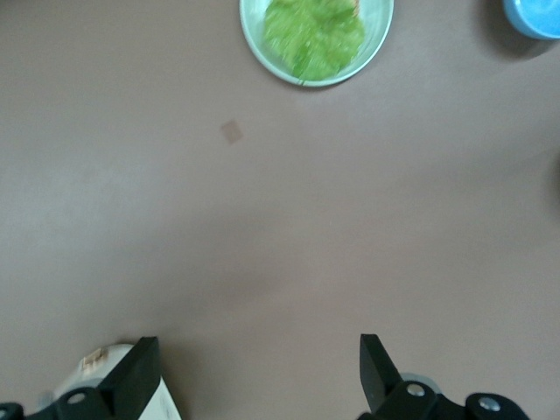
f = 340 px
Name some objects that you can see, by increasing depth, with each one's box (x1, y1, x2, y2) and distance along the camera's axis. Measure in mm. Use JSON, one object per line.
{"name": "green lettuce", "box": [264, 0, 365, 80], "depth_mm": 438}
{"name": "light green bowl", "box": [240, 0, 394, 87], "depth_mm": 453}

